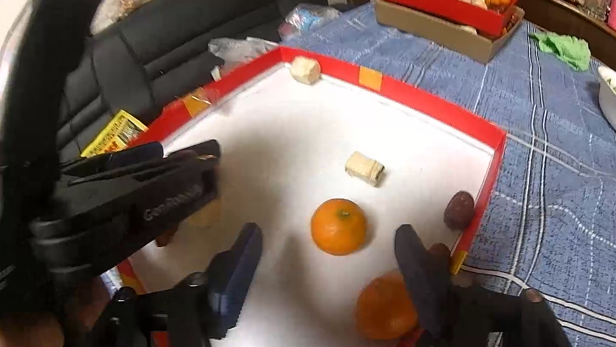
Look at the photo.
Q1. Which of these is closer to the viewer: the dark fruit near (x=459, y=209) or the red-rimmed white tray near (x=425, y=106)?
A1. dark fruit

Q2. Which of these is closer to the viewer: the orange near (x=338, y=226) or the pale block near (x=365, y=168)?
A2. orange

Q3. Can I get the width of the orange near (x=338, y=226)? I need it in inches. Leave out the unit.
A3. 1.3

